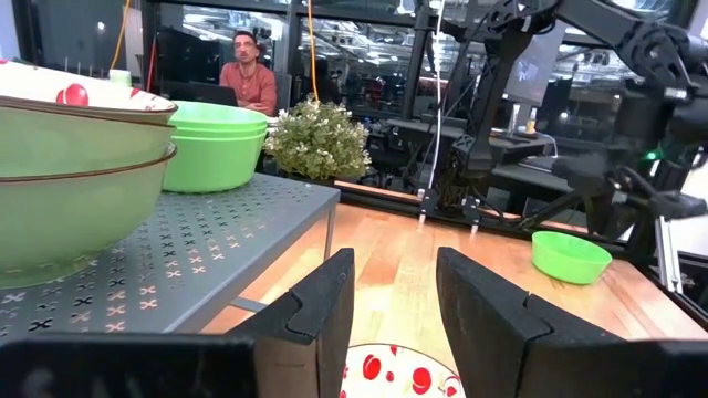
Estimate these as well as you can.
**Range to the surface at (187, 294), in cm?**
16.5 cm

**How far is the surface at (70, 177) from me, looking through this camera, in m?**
0.128 m

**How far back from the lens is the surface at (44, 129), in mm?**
119 mm

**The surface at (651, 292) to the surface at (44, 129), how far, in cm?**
73.7 cm

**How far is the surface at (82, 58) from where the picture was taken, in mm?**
3416 mm

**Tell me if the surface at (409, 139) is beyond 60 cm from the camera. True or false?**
true

